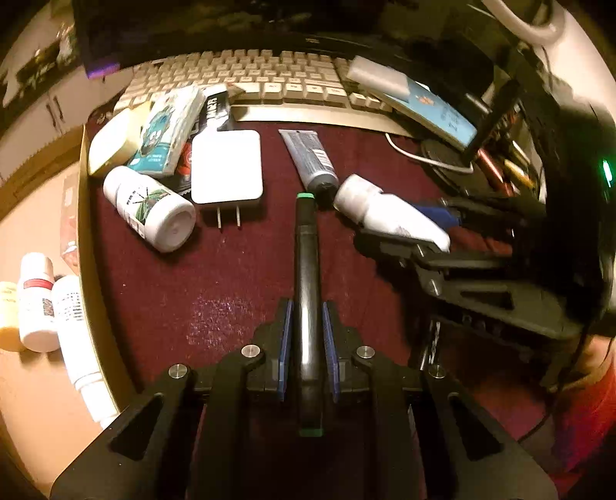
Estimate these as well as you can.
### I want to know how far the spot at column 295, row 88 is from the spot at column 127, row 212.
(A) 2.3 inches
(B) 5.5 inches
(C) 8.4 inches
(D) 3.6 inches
(C)

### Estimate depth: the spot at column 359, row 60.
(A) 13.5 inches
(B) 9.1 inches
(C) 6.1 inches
(B)

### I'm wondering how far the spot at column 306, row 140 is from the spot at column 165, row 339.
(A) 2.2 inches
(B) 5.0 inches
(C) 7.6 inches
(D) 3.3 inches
(C)

